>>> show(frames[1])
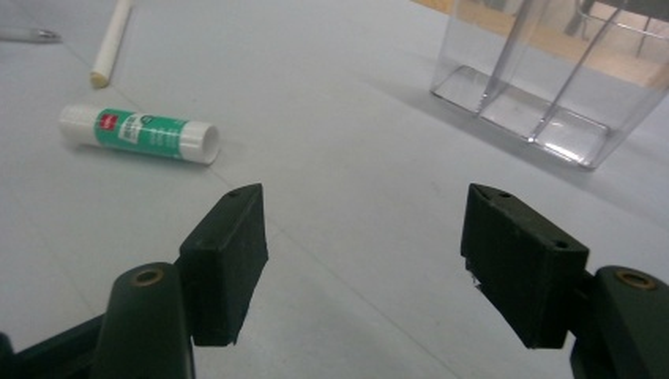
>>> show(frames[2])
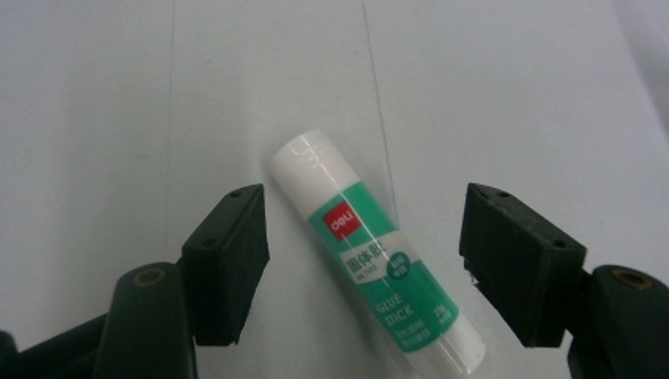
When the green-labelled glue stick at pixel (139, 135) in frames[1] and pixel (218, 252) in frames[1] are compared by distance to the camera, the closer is pixel (218, 252) in frames[1].
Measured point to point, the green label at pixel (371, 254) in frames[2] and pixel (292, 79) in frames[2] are 8.9 cm apart.
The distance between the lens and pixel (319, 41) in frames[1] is 32.0 cm.
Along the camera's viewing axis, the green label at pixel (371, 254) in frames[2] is 11.4 cm out.
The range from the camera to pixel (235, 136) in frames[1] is 23.7 cm.
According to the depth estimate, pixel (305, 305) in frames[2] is 12.9 cm from the camera.
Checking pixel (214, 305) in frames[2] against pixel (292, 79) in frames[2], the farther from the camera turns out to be pixel (292, 79) in frames[2].
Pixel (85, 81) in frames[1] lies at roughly 27.5 cm from the camera.
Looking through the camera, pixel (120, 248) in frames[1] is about 18.2 cm away.
